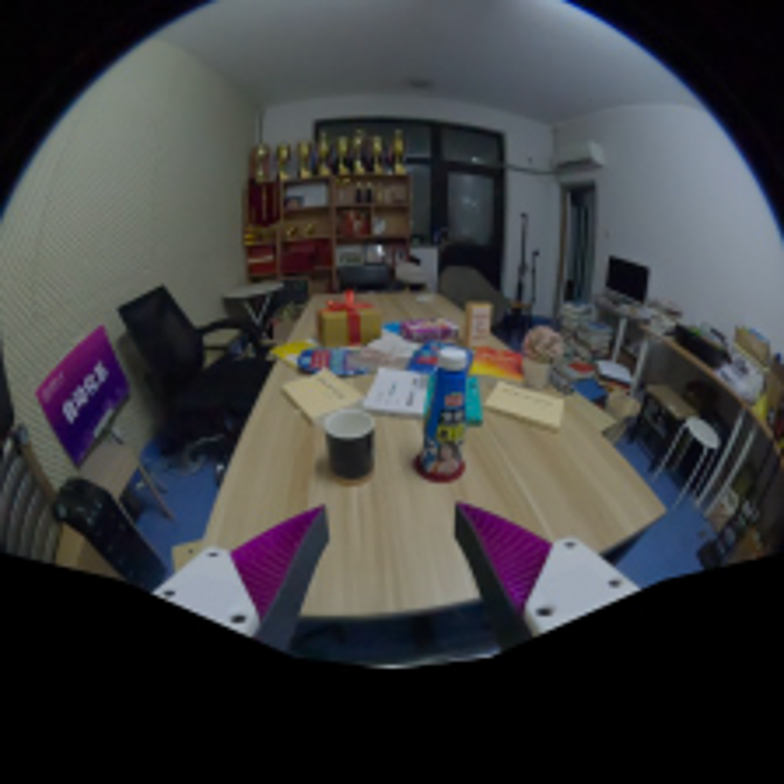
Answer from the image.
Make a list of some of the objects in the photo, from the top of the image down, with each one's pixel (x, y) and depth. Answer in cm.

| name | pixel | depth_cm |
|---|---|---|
| wooden bookshelf | [320, 215] | 295.7 |
| black office chair | [372, 274] | 248.7 |
| black computer monitor | [628, 281] | 207.9 |
| gold gift box | [334, 327] | 97.9 |
| pink box | [428, 330] | 109.1 |
| white paper booklet | [393, 390] | 75.1 |
| black office chair | [211, 404] | 121.2 |
| black mug | [348, 432] | 50.9 |

